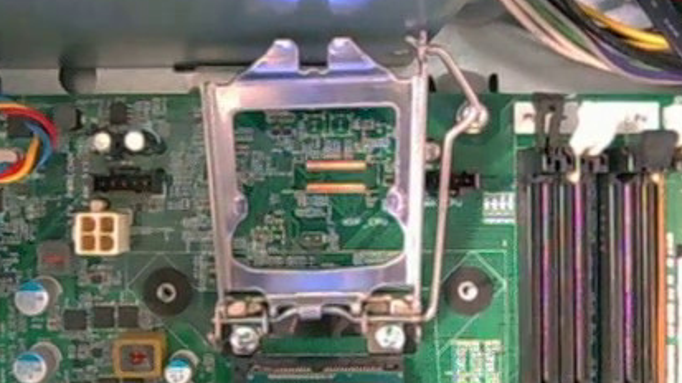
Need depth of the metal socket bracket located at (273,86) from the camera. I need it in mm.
141 millimeters
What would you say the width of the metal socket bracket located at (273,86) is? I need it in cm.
4.8 centimeters
